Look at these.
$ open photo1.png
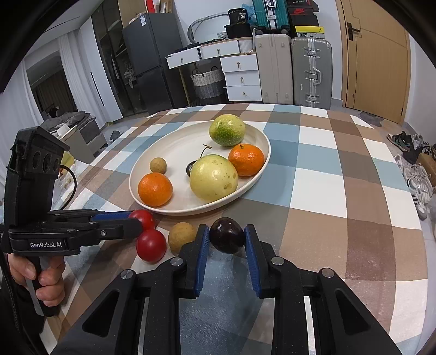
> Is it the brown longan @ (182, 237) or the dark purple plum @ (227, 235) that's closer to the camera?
The dark purple plum.
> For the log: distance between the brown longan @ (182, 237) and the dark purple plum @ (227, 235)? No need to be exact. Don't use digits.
Five centimetres.
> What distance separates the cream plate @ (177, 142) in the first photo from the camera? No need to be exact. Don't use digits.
Thirty centimetres.
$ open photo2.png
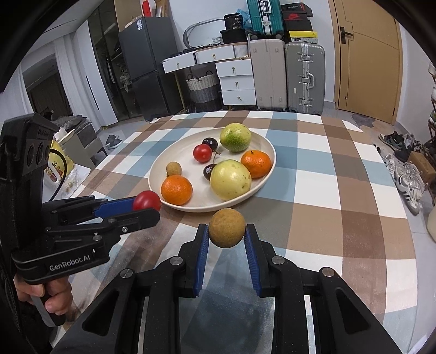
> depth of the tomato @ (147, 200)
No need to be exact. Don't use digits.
Fourteen centimetres.
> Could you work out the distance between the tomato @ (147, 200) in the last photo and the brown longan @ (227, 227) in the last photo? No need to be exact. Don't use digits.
Eight centimetres.
